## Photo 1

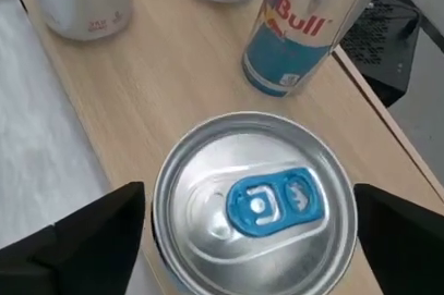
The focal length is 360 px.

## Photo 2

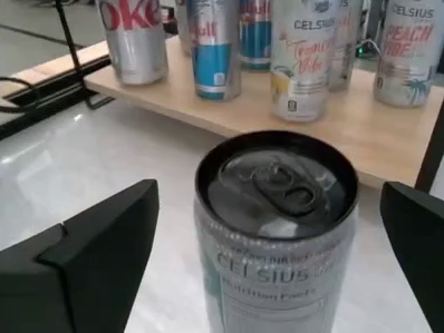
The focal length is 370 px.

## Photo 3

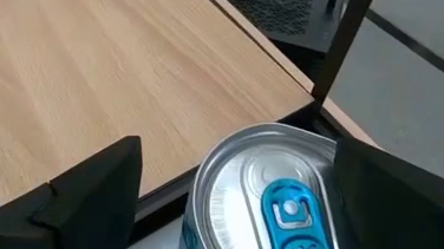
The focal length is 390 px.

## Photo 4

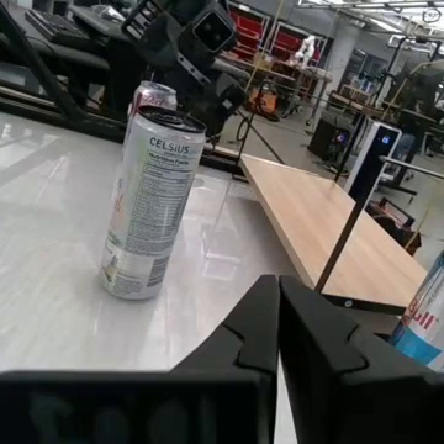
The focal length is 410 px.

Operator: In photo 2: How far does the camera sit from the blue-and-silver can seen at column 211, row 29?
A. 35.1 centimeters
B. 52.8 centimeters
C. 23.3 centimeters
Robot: A
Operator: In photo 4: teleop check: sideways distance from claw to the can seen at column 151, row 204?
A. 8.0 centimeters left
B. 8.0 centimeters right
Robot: A
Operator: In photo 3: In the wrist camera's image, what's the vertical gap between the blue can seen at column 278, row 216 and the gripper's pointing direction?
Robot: 1.2 centimeters down
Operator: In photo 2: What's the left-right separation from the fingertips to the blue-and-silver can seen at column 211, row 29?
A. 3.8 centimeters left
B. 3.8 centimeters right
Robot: A
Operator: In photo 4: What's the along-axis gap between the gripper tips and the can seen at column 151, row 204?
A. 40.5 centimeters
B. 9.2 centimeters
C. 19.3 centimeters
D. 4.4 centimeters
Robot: C
